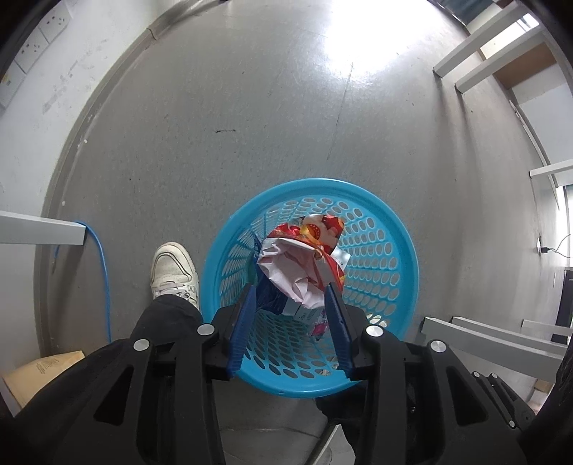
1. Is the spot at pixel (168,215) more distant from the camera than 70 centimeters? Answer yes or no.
No.
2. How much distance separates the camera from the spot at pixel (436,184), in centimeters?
57.9 centimeters.
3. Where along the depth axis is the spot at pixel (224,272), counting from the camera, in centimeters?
24.5 centimeters.
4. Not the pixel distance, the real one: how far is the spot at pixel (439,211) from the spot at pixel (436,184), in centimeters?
8.8 centimeters.
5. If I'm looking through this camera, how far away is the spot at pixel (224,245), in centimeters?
22.2 centimeters.
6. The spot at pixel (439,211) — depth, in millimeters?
575 millimeters.
